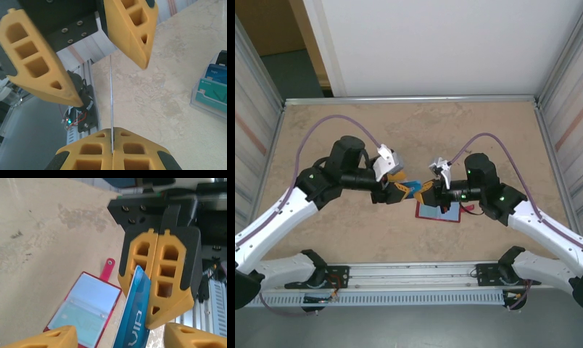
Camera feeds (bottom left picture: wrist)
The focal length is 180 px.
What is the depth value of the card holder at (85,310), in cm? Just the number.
36.1

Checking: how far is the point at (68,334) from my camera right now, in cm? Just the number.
8.0

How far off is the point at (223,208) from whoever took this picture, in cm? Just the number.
11.6

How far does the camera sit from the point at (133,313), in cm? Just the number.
9.5

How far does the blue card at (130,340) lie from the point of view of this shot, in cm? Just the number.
9.4

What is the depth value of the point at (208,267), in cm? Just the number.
46.0

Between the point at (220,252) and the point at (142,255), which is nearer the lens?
point at (142,255)

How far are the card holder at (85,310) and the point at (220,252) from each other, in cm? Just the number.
28.4

